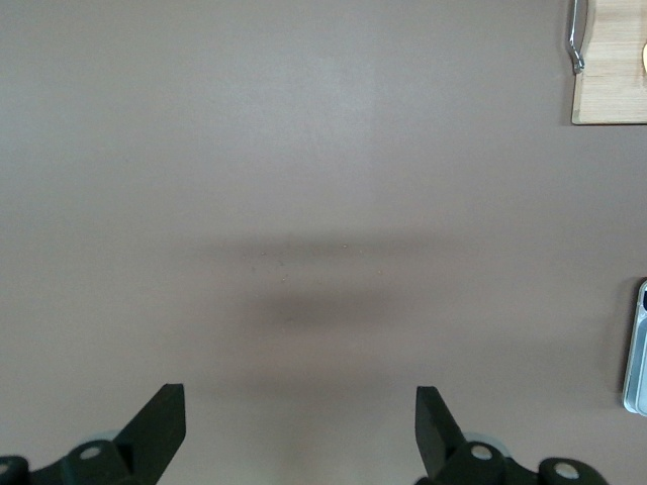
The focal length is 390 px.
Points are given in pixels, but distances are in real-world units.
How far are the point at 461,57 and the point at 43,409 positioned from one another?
0.76 meters

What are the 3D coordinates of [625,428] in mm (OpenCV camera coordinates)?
(452, 276, 589)

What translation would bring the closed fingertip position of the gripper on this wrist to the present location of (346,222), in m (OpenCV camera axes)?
(0.036, -0.094, 0.356)

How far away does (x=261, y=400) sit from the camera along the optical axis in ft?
1.90

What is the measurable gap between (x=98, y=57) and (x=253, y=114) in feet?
0.65

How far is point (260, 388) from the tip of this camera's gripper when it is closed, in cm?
44.3

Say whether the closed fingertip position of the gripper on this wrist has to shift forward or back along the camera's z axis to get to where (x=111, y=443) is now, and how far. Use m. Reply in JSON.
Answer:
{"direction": "back", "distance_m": 0.054}

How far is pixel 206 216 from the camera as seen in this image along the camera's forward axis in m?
0.52

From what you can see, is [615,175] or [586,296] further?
[586,296]

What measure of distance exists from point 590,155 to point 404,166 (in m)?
0.24

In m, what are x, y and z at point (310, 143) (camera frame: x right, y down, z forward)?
(-0.020, -0.131, 0.498)

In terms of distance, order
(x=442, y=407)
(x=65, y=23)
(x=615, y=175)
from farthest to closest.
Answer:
(x=615, y=175)
(x=65, y=23)
(x=442, y=407)

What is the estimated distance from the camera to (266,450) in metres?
0.60

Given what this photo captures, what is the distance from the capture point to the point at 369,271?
53.5 centimetres

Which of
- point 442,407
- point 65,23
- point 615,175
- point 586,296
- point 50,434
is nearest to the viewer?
point 442,407

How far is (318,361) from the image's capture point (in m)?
0.56

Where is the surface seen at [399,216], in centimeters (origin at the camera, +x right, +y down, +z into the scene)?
(9.7, -4.0, 51.9)

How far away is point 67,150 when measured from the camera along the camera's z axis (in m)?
0.50

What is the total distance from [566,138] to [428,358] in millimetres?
346

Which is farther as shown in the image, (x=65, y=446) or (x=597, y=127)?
(x=65, y=446)

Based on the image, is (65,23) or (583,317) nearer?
(65,23)

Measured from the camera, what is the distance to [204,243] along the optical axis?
1.725 feet

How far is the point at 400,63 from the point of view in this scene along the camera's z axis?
47.7 centimetres

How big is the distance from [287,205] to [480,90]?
0.927ft

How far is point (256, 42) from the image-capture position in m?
0.47

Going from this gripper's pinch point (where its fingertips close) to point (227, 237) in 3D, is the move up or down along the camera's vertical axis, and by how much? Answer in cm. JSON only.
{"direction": "up", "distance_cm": 7.4}

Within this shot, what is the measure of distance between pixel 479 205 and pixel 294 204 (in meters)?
0.24
